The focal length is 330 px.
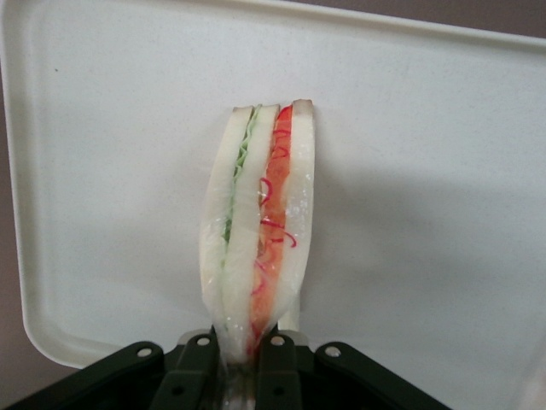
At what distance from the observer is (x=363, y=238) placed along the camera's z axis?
21.1cm

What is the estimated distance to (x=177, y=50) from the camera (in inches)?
7.58

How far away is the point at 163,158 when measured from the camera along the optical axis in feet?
0.694

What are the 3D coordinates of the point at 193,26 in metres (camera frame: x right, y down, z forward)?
(-0.047, -0.105, 0.188)

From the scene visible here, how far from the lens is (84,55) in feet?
0.651

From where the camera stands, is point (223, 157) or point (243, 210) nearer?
point (243, 210)

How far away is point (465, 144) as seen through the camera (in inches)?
7.47

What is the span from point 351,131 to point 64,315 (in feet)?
0.829

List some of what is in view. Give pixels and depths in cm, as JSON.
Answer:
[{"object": "sandwich", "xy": [261, 222], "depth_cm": 13.9}]

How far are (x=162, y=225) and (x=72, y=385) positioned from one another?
0.453 ft

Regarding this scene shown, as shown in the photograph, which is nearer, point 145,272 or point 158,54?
point 158,54

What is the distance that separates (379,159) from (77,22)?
196 mm

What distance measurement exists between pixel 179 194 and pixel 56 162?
0.283 ft

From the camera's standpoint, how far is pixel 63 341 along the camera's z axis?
0.856ft

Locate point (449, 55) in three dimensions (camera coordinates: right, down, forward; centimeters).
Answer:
(9.4, -8.3, 17.8)

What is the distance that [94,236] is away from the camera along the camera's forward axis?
9.18 inches

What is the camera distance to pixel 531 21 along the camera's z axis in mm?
171

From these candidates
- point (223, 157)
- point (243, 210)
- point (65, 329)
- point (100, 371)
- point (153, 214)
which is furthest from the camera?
point (65, 329)
